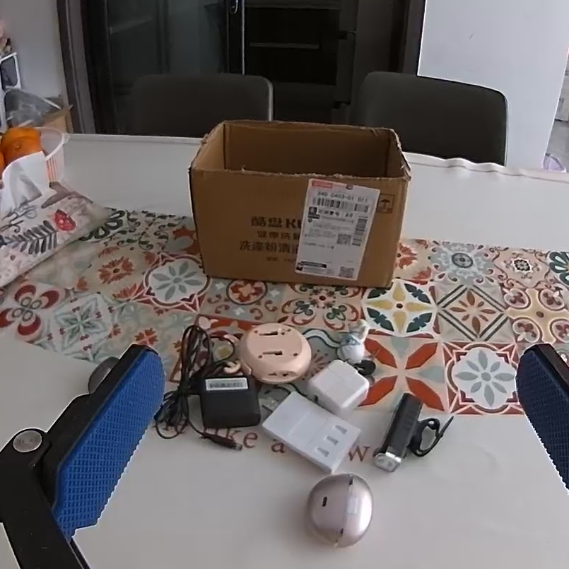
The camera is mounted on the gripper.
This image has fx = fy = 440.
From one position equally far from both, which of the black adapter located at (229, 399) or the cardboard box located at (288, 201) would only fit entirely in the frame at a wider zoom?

the cardboard box

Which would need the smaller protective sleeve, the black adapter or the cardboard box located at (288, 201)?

the black adapter

